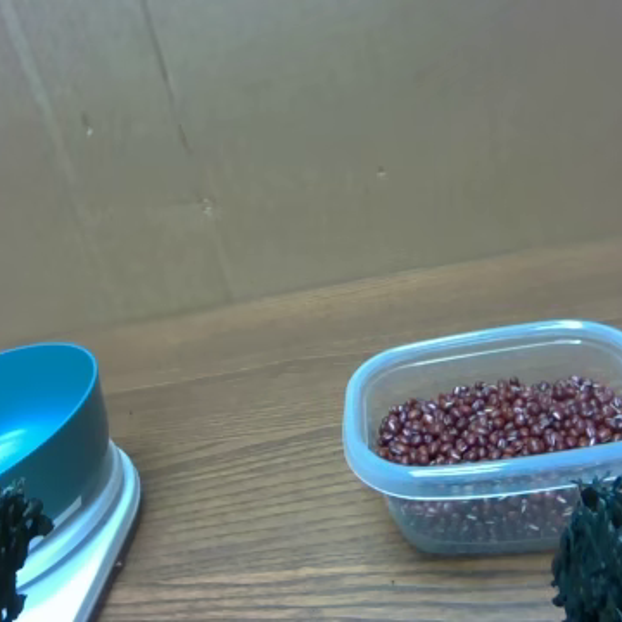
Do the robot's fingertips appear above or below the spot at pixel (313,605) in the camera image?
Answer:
above
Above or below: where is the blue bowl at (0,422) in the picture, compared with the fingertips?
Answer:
above
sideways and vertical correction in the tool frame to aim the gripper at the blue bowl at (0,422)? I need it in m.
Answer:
0.218 m left, then 0.170 m down
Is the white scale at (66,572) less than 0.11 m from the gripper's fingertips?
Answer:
nope
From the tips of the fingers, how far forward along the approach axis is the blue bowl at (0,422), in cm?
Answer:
25.7 cm
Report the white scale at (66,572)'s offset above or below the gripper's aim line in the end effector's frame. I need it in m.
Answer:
0.190 m down
